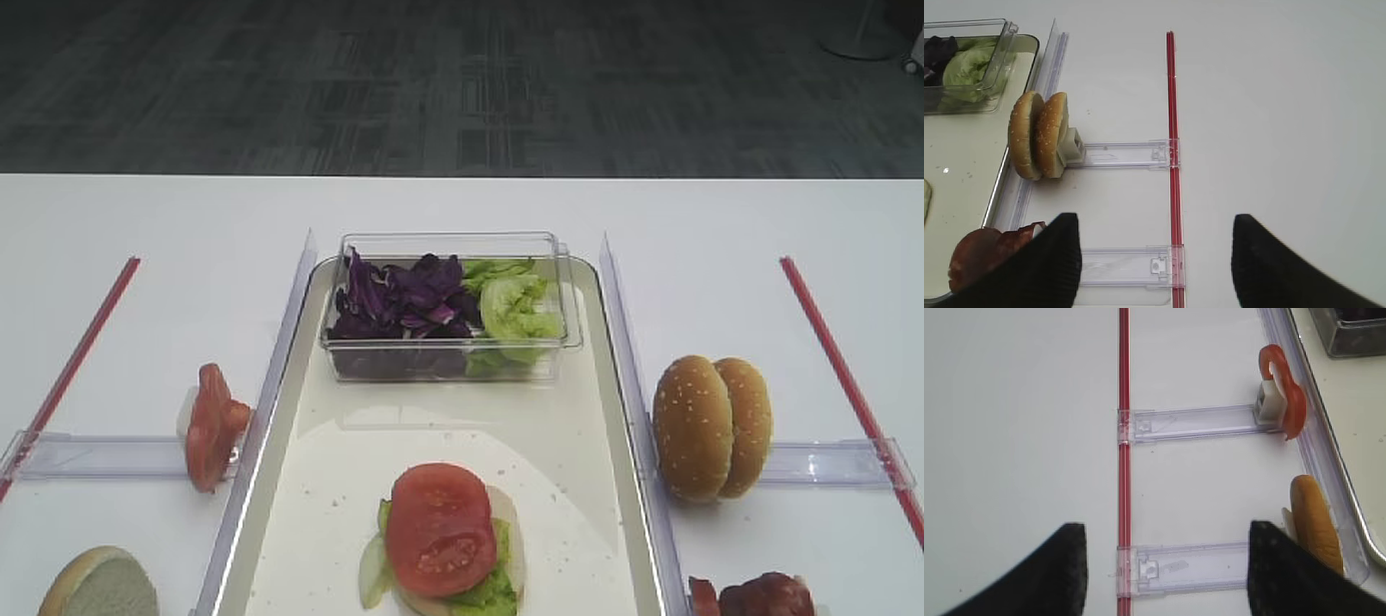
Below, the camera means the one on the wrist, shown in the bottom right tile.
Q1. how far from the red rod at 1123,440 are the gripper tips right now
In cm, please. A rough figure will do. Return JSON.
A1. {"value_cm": 29}

